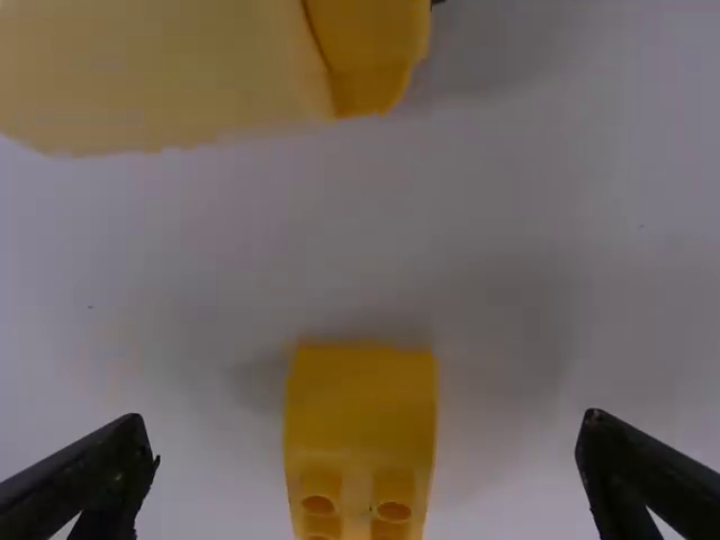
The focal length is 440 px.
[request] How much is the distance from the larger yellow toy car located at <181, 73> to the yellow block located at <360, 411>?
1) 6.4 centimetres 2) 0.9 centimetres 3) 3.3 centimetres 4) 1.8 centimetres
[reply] 1
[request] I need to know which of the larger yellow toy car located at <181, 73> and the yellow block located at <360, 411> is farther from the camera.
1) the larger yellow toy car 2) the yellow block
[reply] 2
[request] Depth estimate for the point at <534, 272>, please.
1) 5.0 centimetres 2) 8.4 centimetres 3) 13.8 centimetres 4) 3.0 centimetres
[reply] 2
